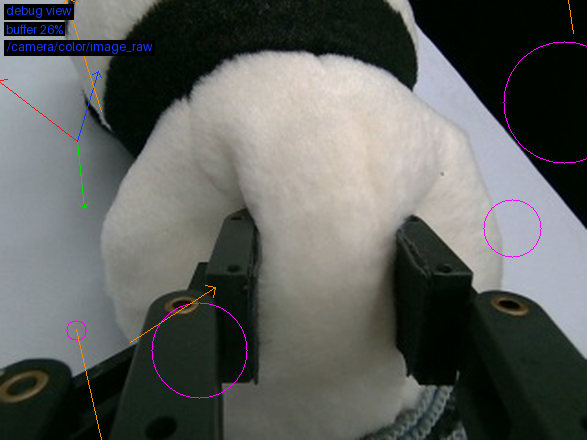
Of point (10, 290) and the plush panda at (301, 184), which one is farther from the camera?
point (10, 290)
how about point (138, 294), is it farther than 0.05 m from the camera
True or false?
true
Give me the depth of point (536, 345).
0.061 m
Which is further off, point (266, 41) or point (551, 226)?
point (551, 226)
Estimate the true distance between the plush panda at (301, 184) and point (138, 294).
0.056 m
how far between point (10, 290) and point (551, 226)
0.462 m
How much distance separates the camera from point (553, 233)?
0.410 m
